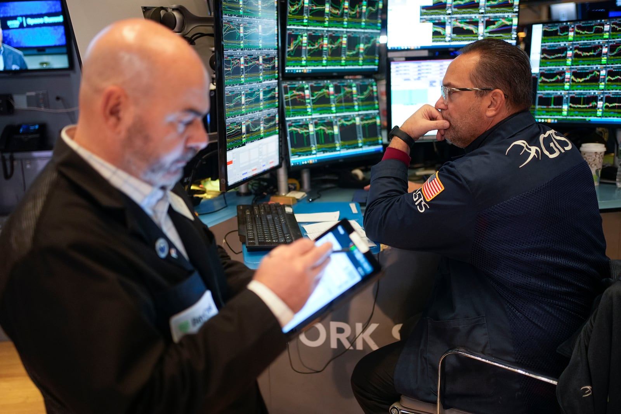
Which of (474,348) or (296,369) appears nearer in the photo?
(474,348)

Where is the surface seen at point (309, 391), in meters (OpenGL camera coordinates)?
(0.00, -0.83, -2.18)

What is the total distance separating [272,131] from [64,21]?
2.57 metres

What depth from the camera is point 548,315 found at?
1.42m

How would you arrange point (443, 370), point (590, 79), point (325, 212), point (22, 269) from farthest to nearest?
point (590, 79) → point (325, 212) → point (443, 370) → point (22, 269)

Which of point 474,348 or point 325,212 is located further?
point 325,212

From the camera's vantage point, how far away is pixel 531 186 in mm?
1396

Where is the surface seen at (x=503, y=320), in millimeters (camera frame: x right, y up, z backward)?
(571, -335, -1430)

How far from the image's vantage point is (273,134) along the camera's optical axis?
83.6 inches

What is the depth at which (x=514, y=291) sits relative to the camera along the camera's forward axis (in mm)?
1435

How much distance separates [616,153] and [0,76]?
167 inches

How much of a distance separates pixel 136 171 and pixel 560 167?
1.22m

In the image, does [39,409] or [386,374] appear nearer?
[386,374]

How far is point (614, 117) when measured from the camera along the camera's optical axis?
2.42 metres

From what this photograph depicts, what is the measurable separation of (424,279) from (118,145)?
1639mm

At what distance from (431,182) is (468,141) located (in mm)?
319

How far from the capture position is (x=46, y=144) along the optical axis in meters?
3.82

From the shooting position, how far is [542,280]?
1428 millimetres

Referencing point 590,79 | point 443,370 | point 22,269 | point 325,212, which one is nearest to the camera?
point 22,269

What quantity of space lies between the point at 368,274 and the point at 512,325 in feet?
2.26

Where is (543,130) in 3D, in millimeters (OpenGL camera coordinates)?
(752, 248, -1561)

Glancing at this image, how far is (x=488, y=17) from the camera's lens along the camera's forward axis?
2.46 m

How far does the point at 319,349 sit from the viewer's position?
7.00 ft
